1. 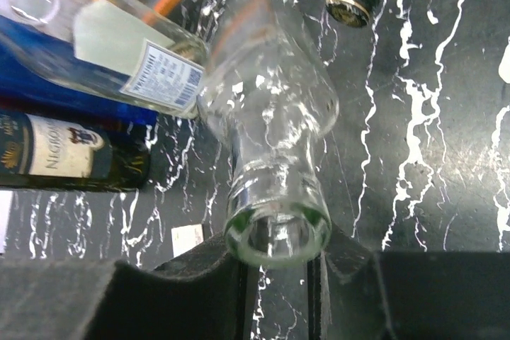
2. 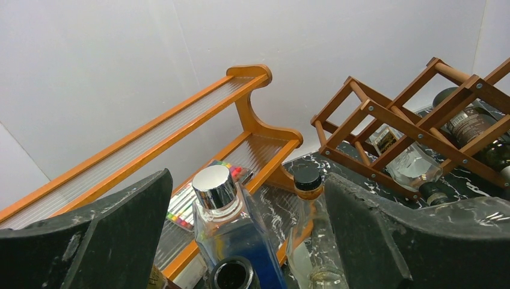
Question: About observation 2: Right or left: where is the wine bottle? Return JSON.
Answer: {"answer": "right"}

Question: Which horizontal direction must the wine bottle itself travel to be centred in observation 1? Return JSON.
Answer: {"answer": "right"}

